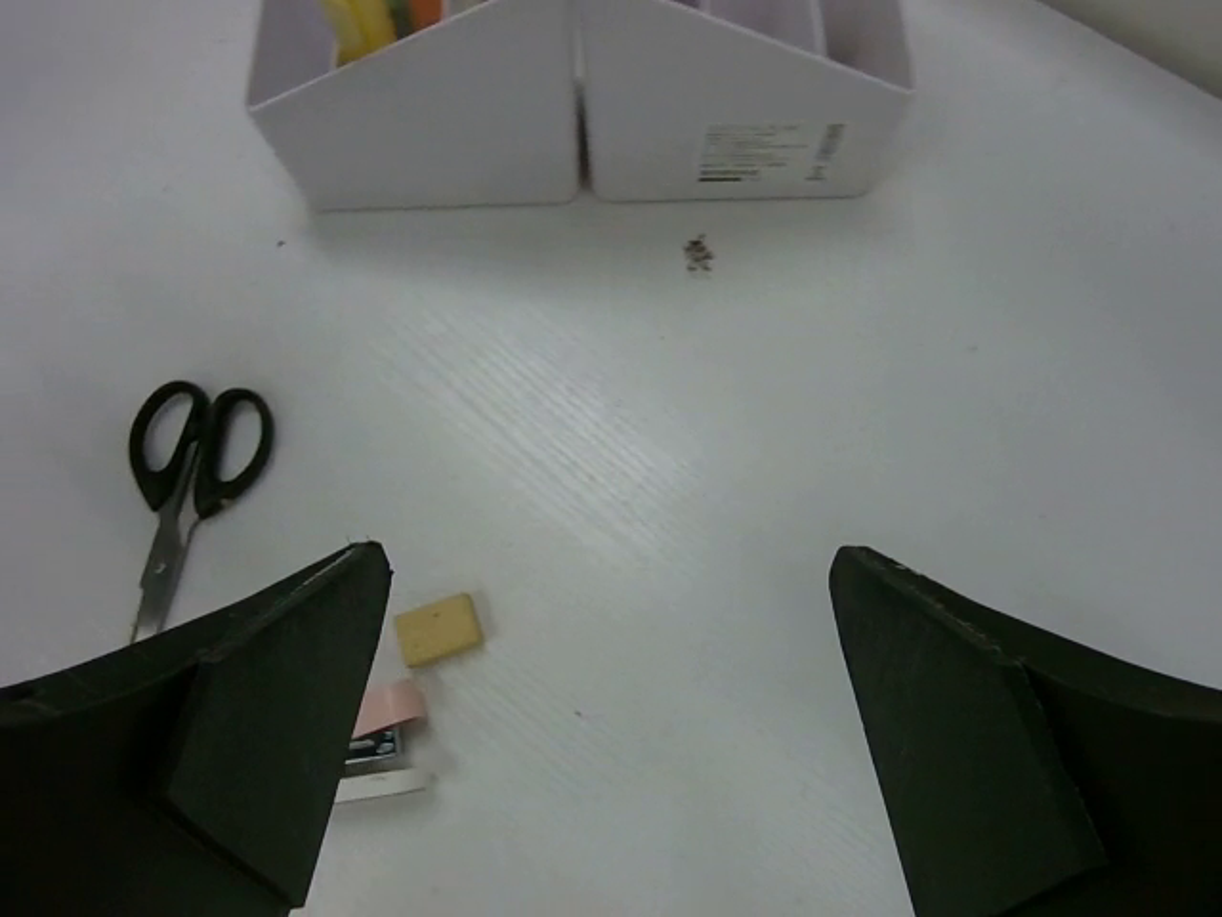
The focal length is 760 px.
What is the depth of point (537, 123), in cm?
32.8
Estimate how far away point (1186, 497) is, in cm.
33.2
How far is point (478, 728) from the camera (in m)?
0.305
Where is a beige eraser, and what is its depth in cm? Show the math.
Location: (434, 631)
Opposite edges: (400, 643), (476, 618)
Apparent size = sqrt((476 - 400)^2 + (643 - 618)^2) = 80 px
True size ≈ 3.2 cm
Distance = focal length * true size / apparent size = 760 * 3.2 / 80 = 30.4 cm
